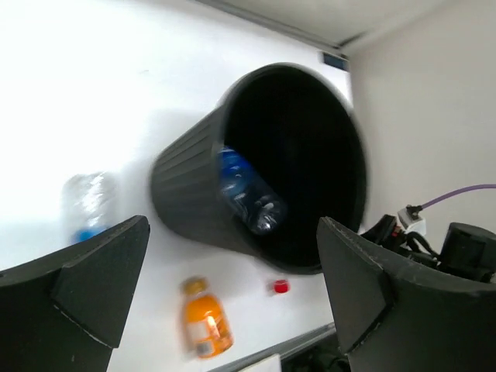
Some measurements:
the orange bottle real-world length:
12.4 cm.
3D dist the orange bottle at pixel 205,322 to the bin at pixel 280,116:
33.6 cm.
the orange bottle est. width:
6.5 cm.
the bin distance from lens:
44.4 cm.
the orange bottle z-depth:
47.7 cm.
